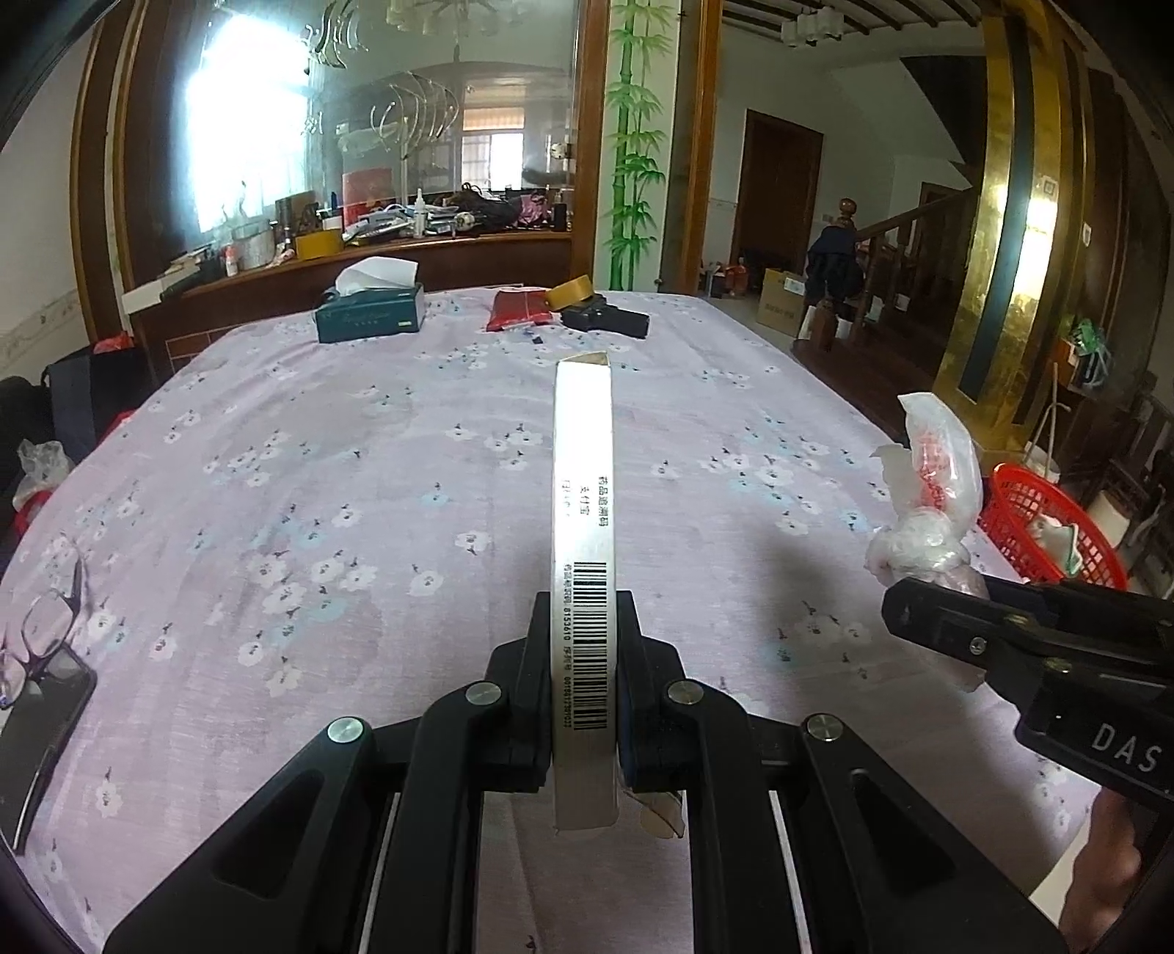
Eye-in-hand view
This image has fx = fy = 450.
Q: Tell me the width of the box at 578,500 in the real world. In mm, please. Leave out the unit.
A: 14
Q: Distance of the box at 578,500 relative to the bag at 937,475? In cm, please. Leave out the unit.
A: 12.8
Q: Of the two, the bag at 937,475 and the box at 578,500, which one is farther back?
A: bag
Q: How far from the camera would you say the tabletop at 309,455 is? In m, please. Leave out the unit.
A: 0.312
